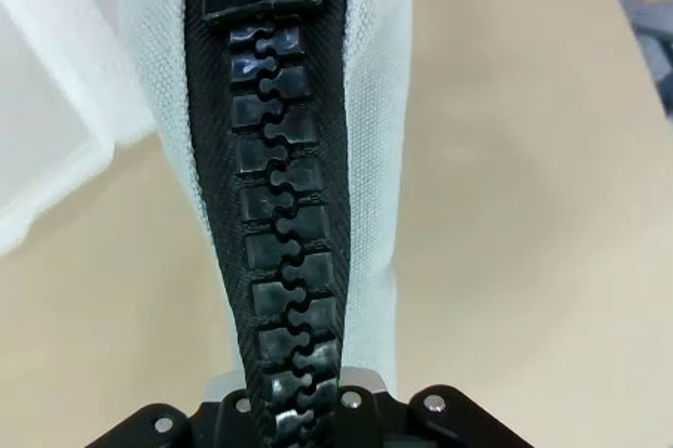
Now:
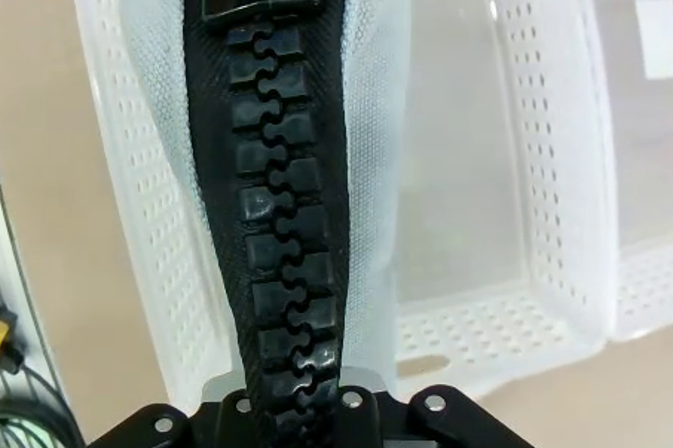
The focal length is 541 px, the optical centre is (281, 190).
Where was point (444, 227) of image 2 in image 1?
[27, 101]
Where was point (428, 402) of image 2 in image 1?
on the gripper
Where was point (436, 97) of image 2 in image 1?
out of view
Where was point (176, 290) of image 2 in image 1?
out of view
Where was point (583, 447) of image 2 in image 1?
hidden
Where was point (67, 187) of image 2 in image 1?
out of view
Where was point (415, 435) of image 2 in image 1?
on the gripper
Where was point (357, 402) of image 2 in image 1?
on the gripper
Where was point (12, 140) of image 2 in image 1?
out of view
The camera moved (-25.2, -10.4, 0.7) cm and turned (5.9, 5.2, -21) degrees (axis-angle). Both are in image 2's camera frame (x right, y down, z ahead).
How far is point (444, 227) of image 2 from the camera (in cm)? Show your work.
In image 1: (27, 101)
Lens distortion: too large to triangulate
Depth ≈ 29.4 cm
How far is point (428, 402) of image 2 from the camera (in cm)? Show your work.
In image 1: it moves with the camera, so can't triangulate
Depth ≈ 10.5 cm
